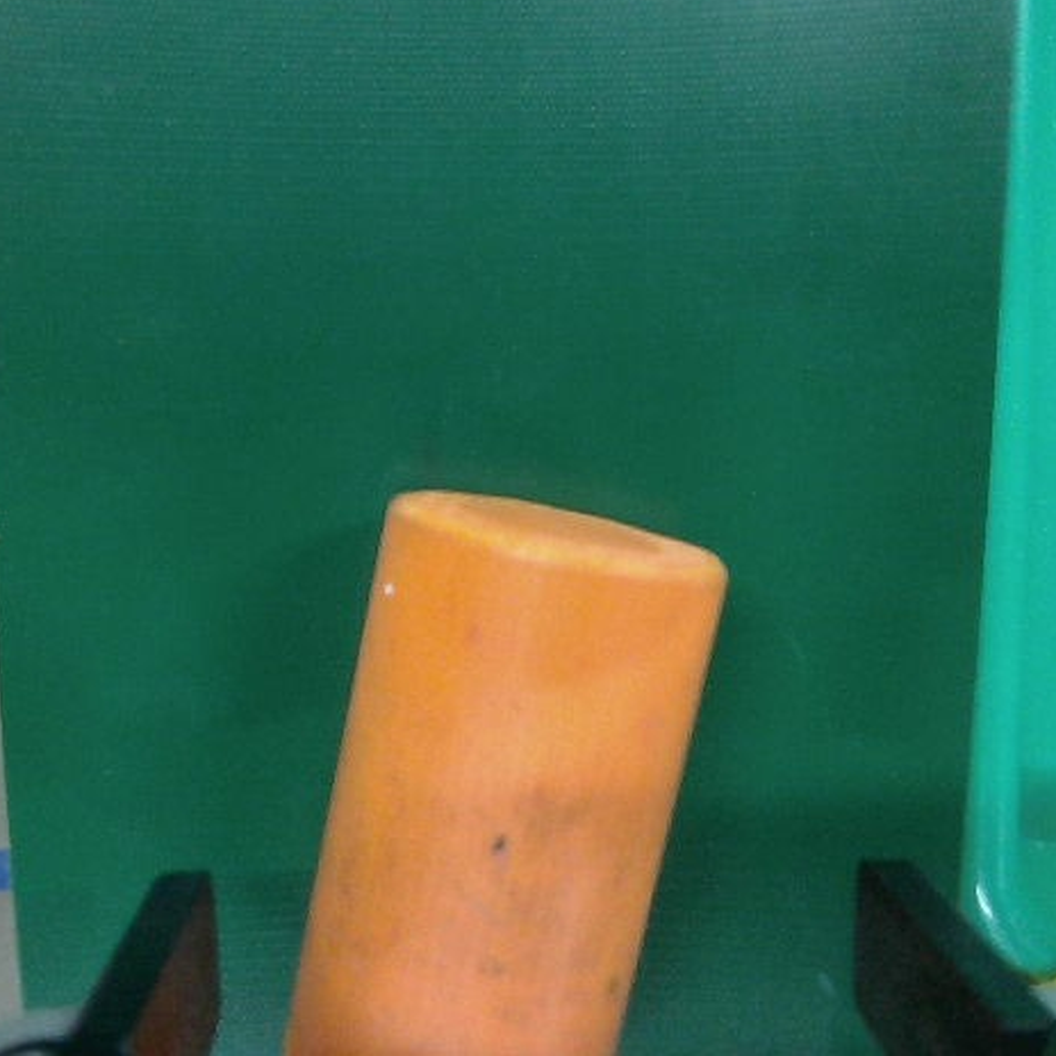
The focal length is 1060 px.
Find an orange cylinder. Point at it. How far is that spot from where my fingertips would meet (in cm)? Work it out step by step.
Where the fingertips would meet: pixel (528, 891), depth ≈ 16.0 cm
Orange cylinder: pixel (504, 761), depth ≈ 13.4 cm
Forward = object depth - fingertip depth = 13.4 - 16.0 = -2.6 cm
Right of the fingertips ≈ -0.5 cm
Down from the fingertips ≈ -2.6 cm
Straight-line distance = sqrt(forward^2 + right^2 + down^2) = sqrt((-2.6)^2 + (-0.5)^2 + (-2.6)^2) = 3.7 cm
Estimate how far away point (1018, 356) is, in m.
0.210
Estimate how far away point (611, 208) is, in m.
0.152
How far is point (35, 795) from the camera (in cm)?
16.2
